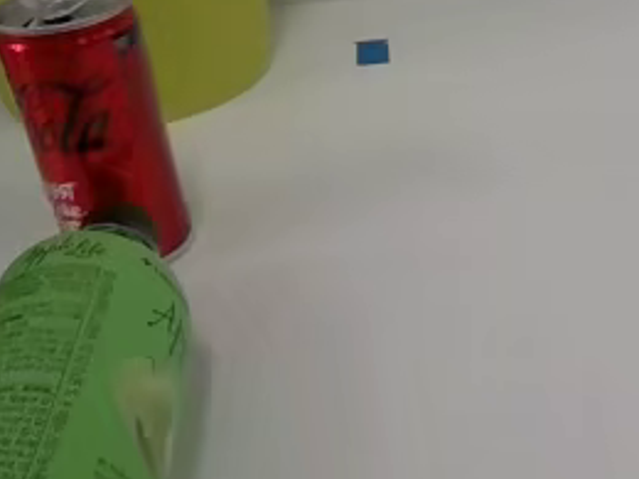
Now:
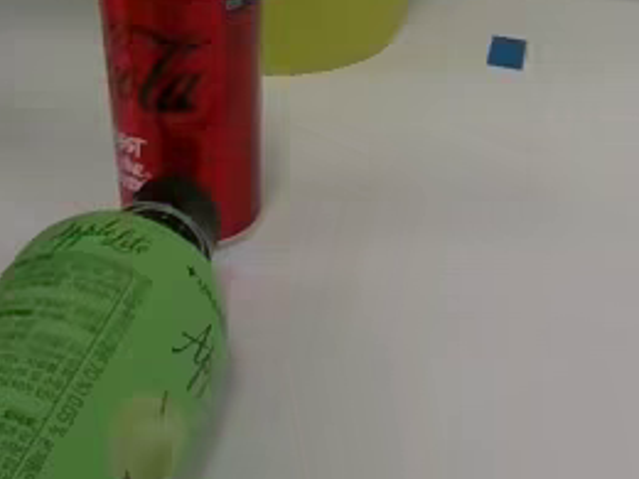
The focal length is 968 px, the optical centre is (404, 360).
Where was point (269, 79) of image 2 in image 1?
[170, 124]
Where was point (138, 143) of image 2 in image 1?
[70, 187]
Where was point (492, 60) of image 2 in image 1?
[361, 61]
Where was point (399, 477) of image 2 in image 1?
[370, 396]
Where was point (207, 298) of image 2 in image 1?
[166, 282]
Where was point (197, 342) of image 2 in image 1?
[167, 317]
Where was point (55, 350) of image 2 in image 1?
[50, 336]
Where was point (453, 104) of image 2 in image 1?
[336, 104]
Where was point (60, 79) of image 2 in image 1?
out of view
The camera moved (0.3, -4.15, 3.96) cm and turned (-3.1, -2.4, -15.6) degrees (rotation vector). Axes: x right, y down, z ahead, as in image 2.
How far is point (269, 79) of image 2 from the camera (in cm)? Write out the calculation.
Match in image 1: (170, 124)
Lens distortion: small
With the camera's turn undone = (170, 124) rotated by (3.1, 2.4, 15.6) degrees = (288, 21)
Disparity in y = 21 - 79 = -58 px
Pixels from centre = 21 - 360 = -339 px
Depth = (focal length · move down - pixels from centre · move ahead) / disparity = (968 · (-4.15) - (-339) · 3.96) / (-58) = (-4017.2 - (-1342.44)) / (-58) = -2674.76 / (-58) = 46.1 cm
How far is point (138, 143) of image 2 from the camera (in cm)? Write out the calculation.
Match in image 1: (70, 187)
Lens distortion: small
With the camera's turn undone = (70, 187) rotated by (3.1, 2.4, 15.6) degrees = (176, 57)
Disparity in y = 57 - 143 = -86 px
Pixels from centre = 57 - 360 = -303 px
Depth = (focal length · move down - pixels from centre · move ahead) / disparity = (968 · (-4.15) - (-303) · 3.96) / (-86) = (-4017.2 - (-1199.88)) / (-86) = -2817.32 / (-86) = 32.8 cm
